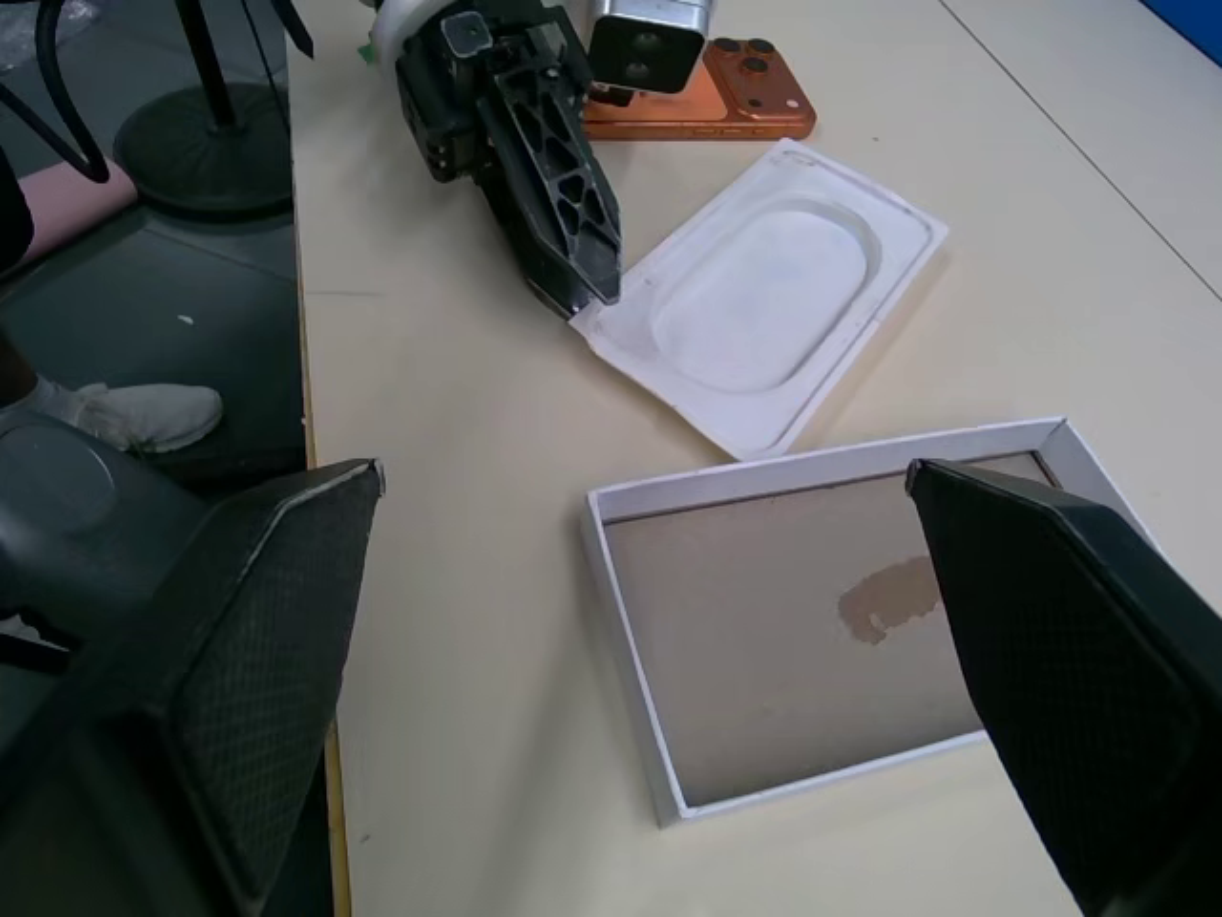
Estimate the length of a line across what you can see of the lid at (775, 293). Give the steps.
Physical size ≈ 9.3 cm
Endpoints: (685, 225), (855, 354)
Apparent size = sqrt((855 - 685)^2 + (354 - 225)^2) = 213 px
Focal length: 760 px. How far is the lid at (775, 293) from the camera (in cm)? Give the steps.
Depth = focal length * physical size / apparent size = 760 * 9.3 / 213 = 33.2 cm
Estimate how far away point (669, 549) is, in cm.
23.8
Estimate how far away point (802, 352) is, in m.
0.300
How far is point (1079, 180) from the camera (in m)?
0.405
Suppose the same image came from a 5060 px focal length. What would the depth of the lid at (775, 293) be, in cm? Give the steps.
Depth = focal length * physical size / apparent size = 5060 * 9.3 / 213 = 220.9 cm
